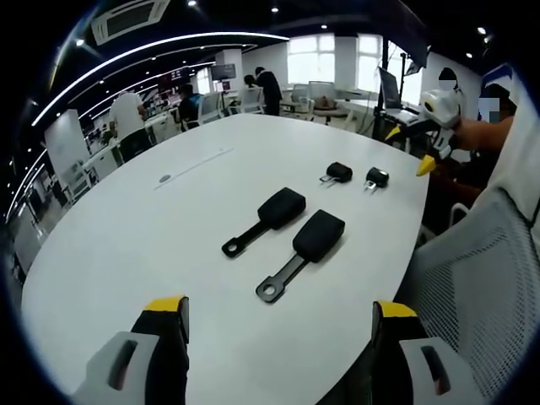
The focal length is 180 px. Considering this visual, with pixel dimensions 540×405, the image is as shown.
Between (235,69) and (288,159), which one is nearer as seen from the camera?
(288,159)

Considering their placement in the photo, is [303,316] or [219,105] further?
[219,105]

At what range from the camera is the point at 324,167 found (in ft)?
1.400

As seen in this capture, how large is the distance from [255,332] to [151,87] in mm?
6139

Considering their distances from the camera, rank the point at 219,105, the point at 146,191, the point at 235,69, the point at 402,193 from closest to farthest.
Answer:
the point at 402,193 → the point at 146,191 → the point at 219,105 → the point at 235,69

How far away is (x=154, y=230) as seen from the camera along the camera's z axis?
0.294m

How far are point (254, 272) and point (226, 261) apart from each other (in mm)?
45

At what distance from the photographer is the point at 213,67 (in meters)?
3.044

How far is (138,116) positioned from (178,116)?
24.61 inches

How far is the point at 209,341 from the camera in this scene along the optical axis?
15.9cm

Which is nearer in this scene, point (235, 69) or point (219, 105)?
point (219, 105)

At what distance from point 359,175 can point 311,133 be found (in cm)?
32.2

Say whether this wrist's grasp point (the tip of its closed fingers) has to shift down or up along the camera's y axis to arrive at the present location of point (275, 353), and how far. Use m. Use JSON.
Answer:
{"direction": "down", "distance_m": 0.091}

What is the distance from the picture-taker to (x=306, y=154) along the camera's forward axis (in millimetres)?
481

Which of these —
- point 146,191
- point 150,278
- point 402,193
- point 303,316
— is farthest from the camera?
point 146,191

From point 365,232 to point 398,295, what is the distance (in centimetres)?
11.9

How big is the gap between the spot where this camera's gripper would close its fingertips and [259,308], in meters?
0.097

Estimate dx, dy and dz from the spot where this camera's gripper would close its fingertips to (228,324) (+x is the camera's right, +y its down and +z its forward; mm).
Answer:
(-61, 70, 62)

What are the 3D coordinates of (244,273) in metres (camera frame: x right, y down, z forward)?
(-0.044, 0.079, 0.230)

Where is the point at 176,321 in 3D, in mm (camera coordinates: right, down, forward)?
(-51, 53, 68)

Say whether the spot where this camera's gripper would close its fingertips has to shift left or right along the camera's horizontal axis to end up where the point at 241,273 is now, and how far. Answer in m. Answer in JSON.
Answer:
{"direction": "left", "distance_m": 0.052}

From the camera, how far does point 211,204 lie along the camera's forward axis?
0.341 m

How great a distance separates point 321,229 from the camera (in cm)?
24.8

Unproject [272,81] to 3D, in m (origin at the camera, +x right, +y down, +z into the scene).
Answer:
(-0.095, -2.483, 2.632)

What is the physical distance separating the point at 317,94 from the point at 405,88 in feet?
6.462

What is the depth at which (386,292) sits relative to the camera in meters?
0.193

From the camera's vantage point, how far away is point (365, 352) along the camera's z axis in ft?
0.464
